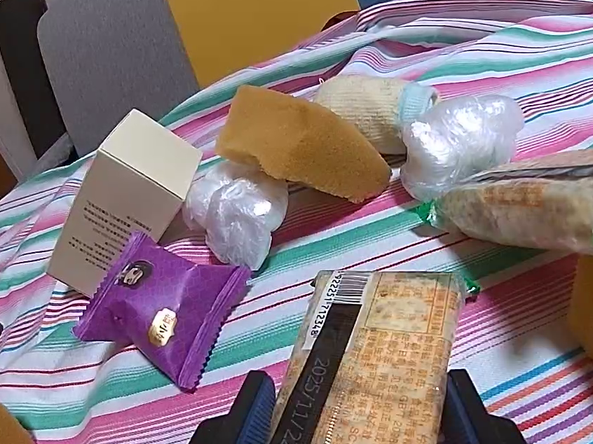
Prompt: Would a robot be mistaken if it reported that the wedge-shaped tan sponge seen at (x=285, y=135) appears right of the purple foil snack sachet seen at (x=160, y=302) in the camera image?
Response: No.

Prompt: Using column numbers that increase to the right, is the column of the purple foil snack sachet seen at (x=160, y=302) the bigger number compared with the wedge-shaped tan sponge?
Response: No.

Prompt: If I push the cream cardboard carton seen at (x=141, y=173) from its right side, will it move away from the centre or toward the centre of the photo?
Response: Away from the centre.

Prompt: Would the horizontal pixel coordinate of the centre be larger than that of the cream cardboard carton seen at (x=141, y=173)?
Response: Yes.

